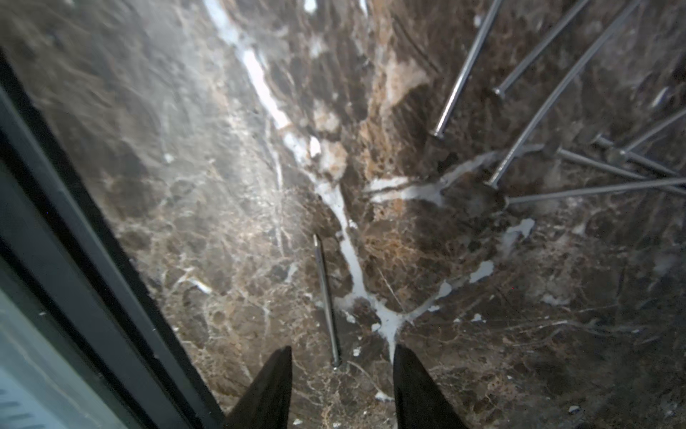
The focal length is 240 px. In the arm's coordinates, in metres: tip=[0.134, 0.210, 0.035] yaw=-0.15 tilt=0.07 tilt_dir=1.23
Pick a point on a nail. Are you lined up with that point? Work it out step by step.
Nail: at (527, 134)
Going straight down, the gripper lands at: (340, 305)
Offset right in the image ≈ 0.067 m
Offset up in the image ≈ 0.077 m
Image right, in the arm's axes = (cos(yaw), sin(yaw)) = (cos(-0.15), sin(-0.15)) = (0.989, -0.149)
Image up, in the arm's axes = (-sin(yaw), cos(yaw)) = (0.149, 0.989)
Move = offset right × image right + offset up × image up = 0.067 × (0.989, -0.149) + 0.077 × (0.149, 0.989) = (0.078, 0.066) m
New position = tip + move = (0.134, 0.210) + (0.078, 0.066) = (0.212, 0.276) m
Length of the move = √(0.078² + 0.066²) = 0.102 m
Lined up (within 0.02 m)? 0.102 ≥ 0.02, so no
